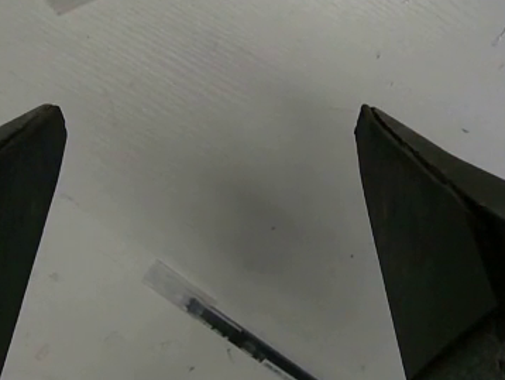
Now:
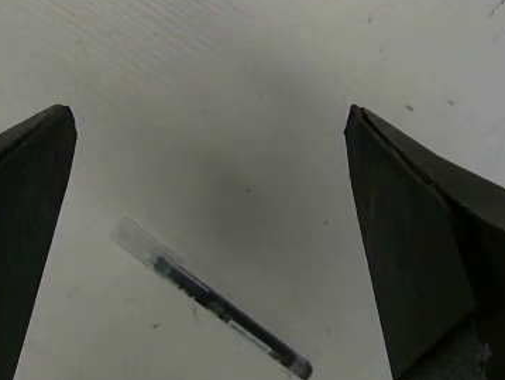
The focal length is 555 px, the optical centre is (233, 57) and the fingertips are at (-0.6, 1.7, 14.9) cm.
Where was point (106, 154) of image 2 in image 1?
[134, 197]
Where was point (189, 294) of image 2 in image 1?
[222, 334]
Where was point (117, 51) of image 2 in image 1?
[140, 101]
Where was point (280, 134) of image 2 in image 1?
[299, 171]
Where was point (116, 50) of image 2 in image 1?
[139, 99]
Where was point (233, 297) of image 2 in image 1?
[265, 335]
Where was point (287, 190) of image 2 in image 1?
[310, 224]
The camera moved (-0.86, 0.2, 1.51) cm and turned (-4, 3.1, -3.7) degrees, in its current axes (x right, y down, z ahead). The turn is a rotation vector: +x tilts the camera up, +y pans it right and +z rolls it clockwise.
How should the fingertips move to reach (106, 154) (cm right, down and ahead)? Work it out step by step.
In image 1: (134, 197)
Lens distortion: small
With the camera's turn undone = (134, 197) rotated by (4, -3.1, 3.7) degrees = (97, 150)
Parallax in x = 97 - 106 = -9 px, too small to triangulate
Depth ≈ 31.3 cm
Right of the camera = (x - centre x) · depth / focal length = (106 - 233) · 31.3 / 555 = -7.2 cm
Down from the camera = (y - centre y) · depth / focal length = (154 - 57) · 31.3 / 555 = 5.5 cm
From the fingertips = (right, down, depth) - fingertips = (-7.2, 5.5, 31.3) - (-0.6, 1.7, 14.9) = (-6.6, 3.8, 16.4) cm
Would closing now pinch that exact spot? no
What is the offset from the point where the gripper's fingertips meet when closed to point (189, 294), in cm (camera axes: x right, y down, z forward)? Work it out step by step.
In image 1: (222, 334)
Lens distortion: small
With the camera's turn undone = (222, 334) rotated by (4, -3.1, 3.7) degrees = (177, 286)
Parallax in x = 177 - 189 = -12 px
Pixels from centre = 177 - 233 = -56 px
Depth = (focal length · move right - pixels from centre · move ahead) / parallax = (555 · (-0.86) - (-56) · 1.51) / (-12) = (-477.3 - (-84.56)) / (-12) = -392.74 / (-12) = 32.7 cm
Right of the camera = (x - centre x) · depth / focal length = (189 - 233) · 32.7 / 555 = -2.6 cm
Down from the camera = (y - centre y) · depth / focal length = (294 - 57) · 32.7 / 555 = 14.0 cm
From the fingertips = (right, down, depth) - fingertips = (-2.6, 14.0, 32.7) - (-0.6, 1.7, 14.9) = (-2.0, 12.3, 17.8) cm
Would closing now pinch that exact spot? no
